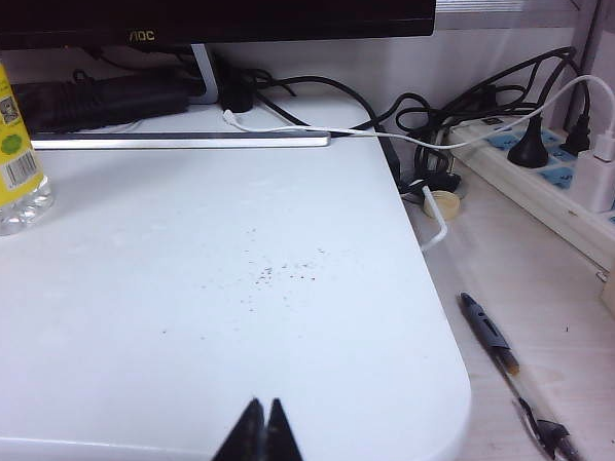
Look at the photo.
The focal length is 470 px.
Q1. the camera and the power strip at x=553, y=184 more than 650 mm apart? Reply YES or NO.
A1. NO

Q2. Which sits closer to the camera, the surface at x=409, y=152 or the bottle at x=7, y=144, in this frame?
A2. It looks like the bottle at x=7, y=144 is nearer.

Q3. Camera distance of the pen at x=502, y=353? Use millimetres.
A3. Depth: 283 mm.

